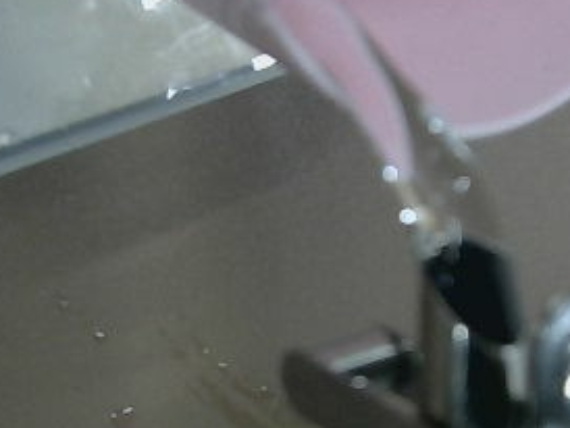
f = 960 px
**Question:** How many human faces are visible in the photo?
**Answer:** Zero

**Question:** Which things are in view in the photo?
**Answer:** A pink curved object, a shiny metallic and black fixture, a pale panel with a grey edge, and a brownish-grey surface

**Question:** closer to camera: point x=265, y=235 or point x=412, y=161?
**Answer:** point x=412, y=161

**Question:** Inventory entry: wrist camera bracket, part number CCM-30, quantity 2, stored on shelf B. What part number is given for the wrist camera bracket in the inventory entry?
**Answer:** The part number given for the wrist camera bracket is CCM-30.

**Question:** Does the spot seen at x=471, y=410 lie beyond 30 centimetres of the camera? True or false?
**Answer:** false

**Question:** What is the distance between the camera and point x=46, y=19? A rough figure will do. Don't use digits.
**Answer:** seventeen centimetres

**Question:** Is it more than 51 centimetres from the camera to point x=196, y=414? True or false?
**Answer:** false

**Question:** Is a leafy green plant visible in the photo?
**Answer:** No, there is no leafy green plant visible in the photo.

